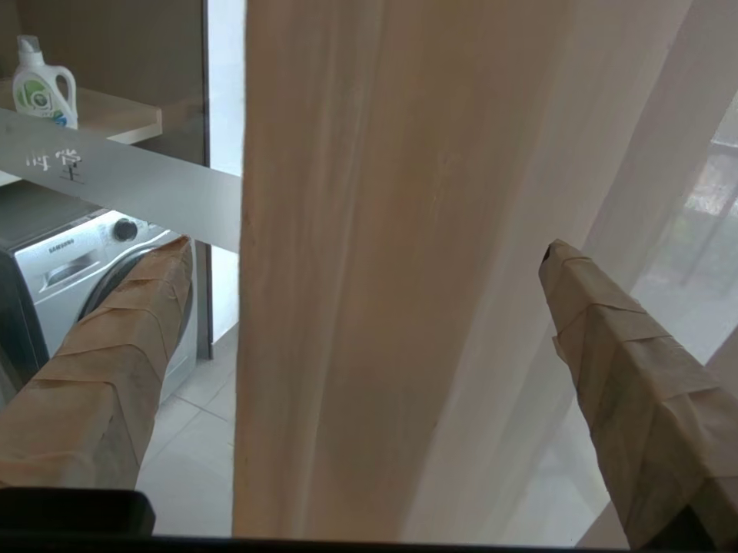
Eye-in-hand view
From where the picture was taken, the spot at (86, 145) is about 0.448 meters away.
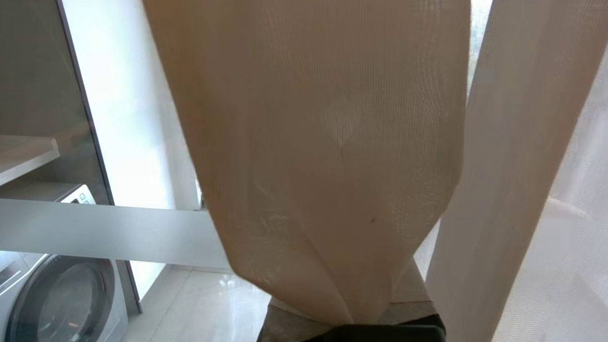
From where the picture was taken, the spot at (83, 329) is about 1.333 meters away.
